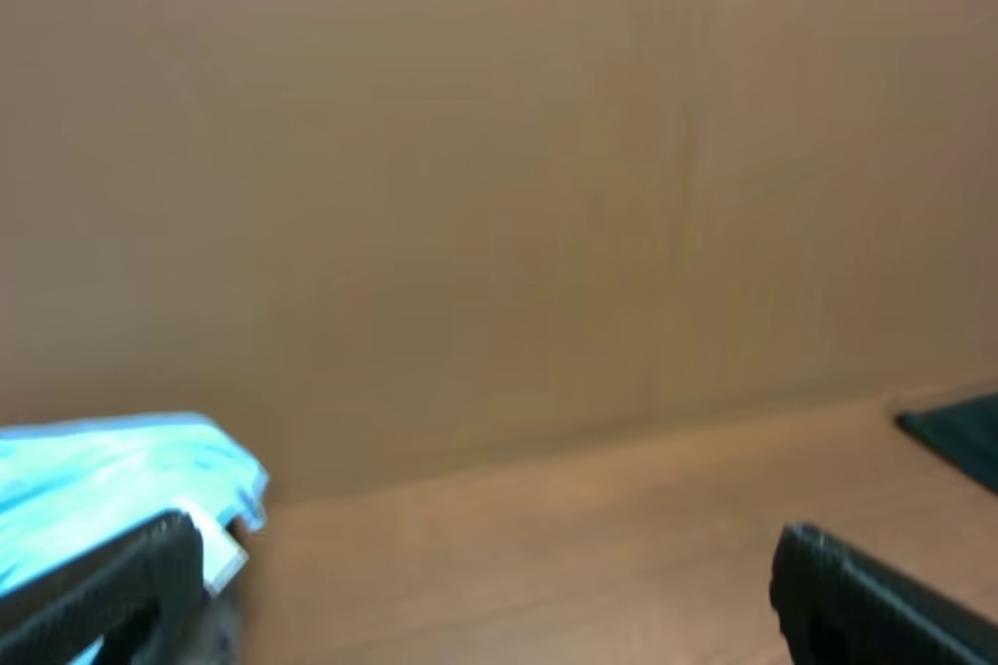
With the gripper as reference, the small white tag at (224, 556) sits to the left.
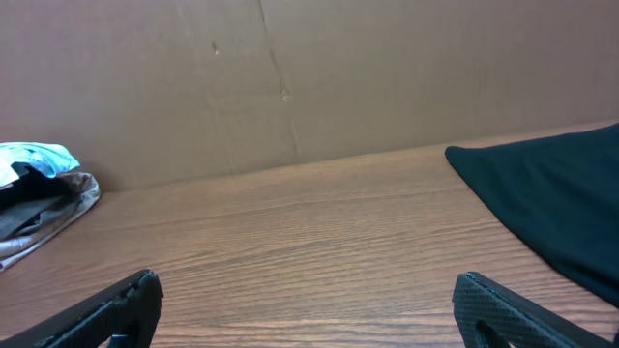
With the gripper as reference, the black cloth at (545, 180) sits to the right.
